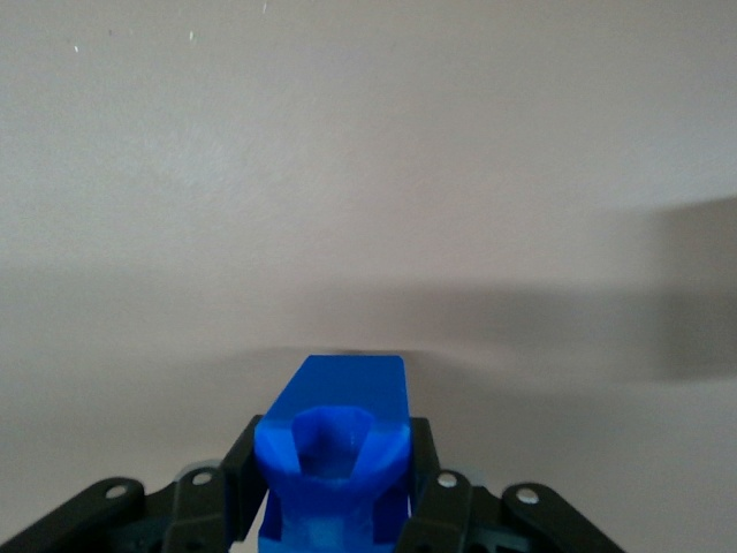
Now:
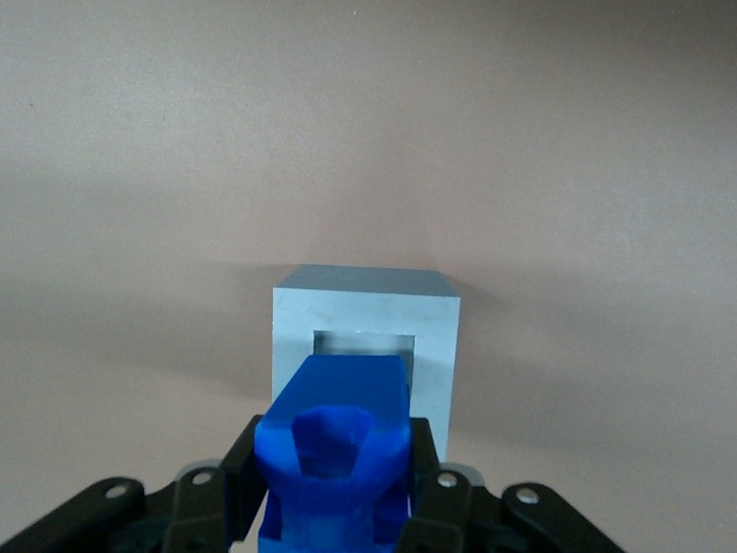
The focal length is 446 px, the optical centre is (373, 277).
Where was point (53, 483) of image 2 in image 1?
hidden
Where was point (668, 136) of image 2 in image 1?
out of view
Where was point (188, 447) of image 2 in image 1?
[593, 458]
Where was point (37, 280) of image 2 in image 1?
[398, 272]
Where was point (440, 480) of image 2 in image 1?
on the gripper
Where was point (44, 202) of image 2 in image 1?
[404, 173]
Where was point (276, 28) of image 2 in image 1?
out of view
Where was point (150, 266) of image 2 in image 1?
[539, 234]
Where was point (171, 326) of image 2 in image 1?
[567, 306]
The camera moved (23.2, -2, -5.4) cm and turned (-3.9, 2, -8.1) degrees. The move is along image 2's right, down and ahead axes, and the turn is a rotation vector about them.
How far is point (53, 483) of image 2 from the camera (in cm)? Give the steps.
Same point in image 1: hidden, so can't triangulate
Depth by eye ≈ 31.8 cm
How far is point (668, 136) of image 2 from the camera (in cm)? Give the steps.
Same point in image 1: out of view, so can't triangulate
Depth by eye ≈ 27.7 cm
